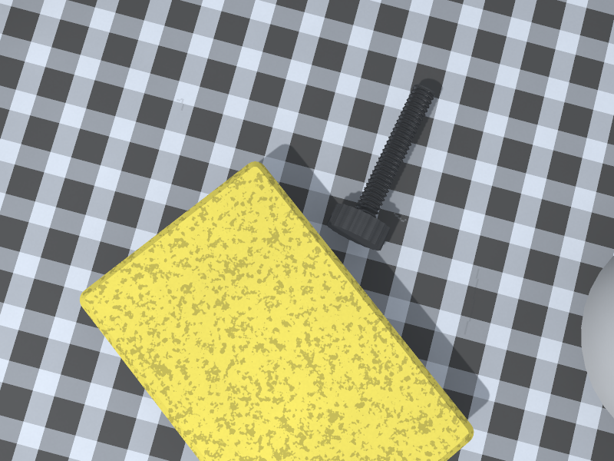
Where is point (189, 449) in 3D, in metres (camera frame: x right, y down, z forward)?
(-0.037, 0.070, 0.274)

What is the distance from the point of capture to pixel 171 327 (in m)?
0.252

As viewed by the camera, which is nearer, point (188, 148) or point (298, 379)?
point (298, 379)

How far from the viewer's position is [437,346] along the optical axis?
0.280 metres

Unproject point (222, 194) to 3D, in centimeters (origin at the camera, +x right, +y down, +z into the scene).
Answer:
(-2.5, -1.1, 25.7)

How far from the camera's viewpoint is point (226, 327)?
252 millimetres

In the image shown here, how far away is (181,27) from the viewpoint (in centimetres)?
29.0

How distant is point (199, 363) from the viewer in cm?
25.1

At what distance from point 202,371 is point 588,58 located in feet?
0.548

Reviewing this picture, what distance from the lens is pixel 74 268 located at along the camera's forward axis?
0.280 m

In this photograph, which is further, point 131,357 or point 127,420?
point 127,420

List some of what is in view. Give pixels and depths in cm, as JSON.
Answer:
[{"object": "bolt", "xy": [381, 177], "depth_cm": 27.3}]

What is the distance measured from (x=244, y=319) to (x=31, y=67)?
11.5 cm

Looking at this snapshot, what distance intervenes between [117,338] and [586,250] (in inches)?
6.08

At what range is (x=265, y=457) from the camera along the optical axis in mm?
248

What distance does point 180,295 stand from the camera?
25.3cm
